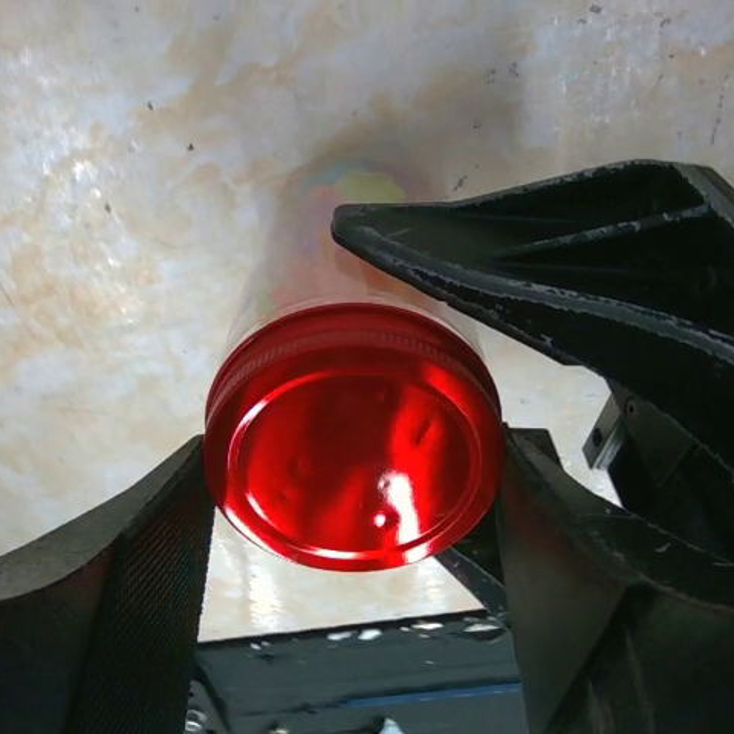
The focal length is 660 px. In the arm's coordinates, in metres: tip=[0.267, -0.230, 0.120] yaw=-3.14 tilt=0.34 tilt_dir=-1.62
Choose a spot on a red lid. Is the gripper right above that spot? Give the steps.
Red lid: at (354, 442)
Going straight down, the gripper lands at: (357, 452)
Offset right in the picture ≈ -0.001 m
Offset up in the picture ≈ 0.013 m
Picture right, in the arm's axes = (cos(yaw), sin(yaw)) = (cos(-3.14), sin(-3.14)) = (-1.000, -0.002)
Picture up, in the arm's axes = (-sin(yaw), cos(yaw)) = (0.002, -1.000)
Move = offset right × picture right + offset up × picture up = -0.001 × (-1.000, -0.002) + 0.013 × (0.002, -1.000) = (0.001, -0.013) m
New position = tip + move = (0.267, -0.230) + (0.001, -0.013) = (0.268, -0.243) m
Length of the move = √(0.001² + (-0.013)²) = 0.013 m
Lined up (within 0.02 m)? 0.013 < 0.02, so yes
